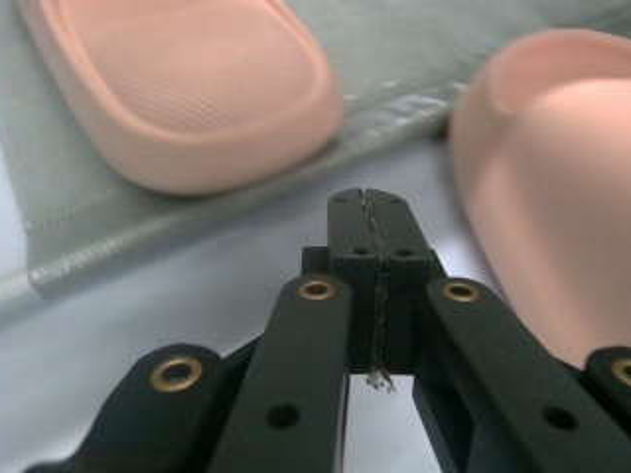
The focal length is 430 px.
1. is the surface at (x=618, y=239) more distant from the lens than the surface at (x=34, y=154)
nope
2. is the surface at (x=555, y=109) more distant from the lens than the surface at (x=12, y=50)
nope
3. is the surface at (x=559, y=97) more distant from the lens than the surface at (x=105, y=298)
nope
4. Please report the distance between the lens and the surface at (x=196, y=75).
13.6 centimeters
